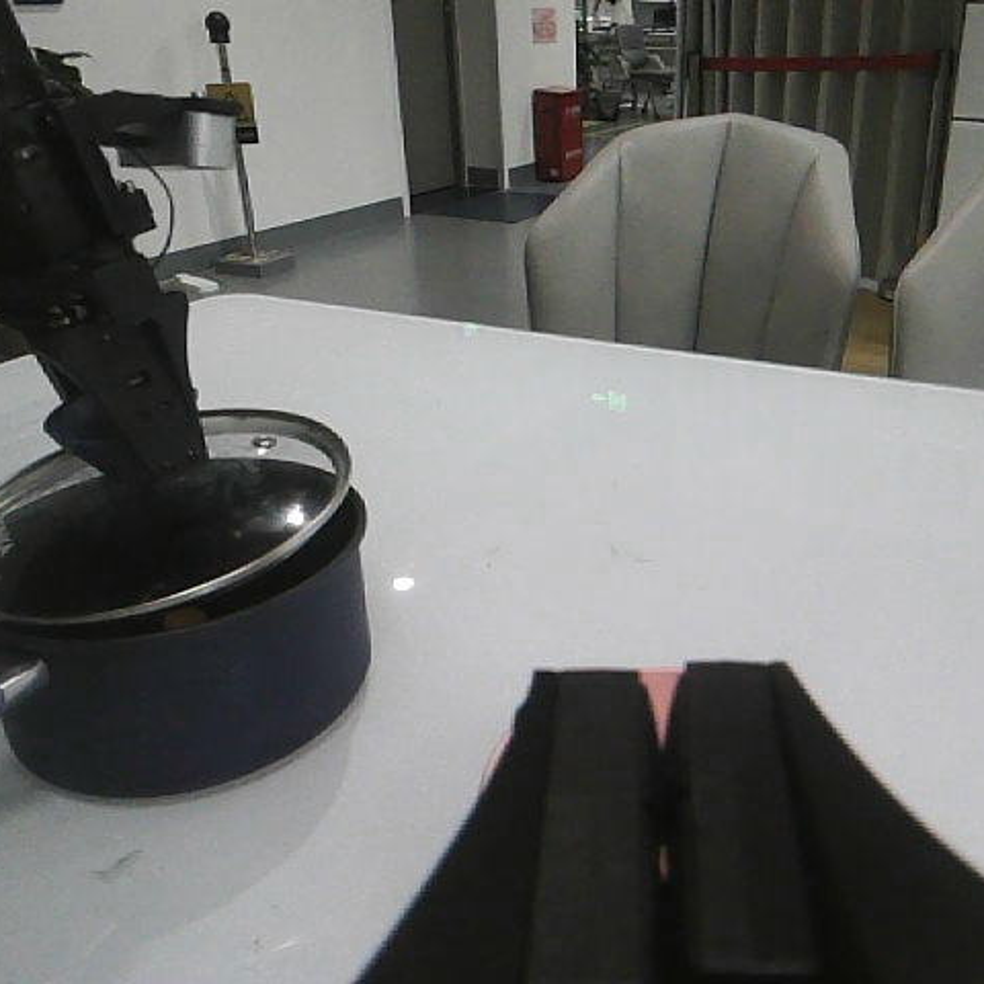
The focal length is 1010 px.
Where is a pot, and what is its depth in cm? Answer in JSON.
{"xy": [195, 657], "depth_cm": 39.6}
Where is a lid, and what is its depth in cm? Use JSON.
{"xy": [91, 548], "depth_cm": 43.3}
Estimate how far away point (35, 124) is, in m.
0.34
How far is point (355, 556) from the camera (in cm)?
44.9
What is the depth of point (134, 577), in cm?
41.6
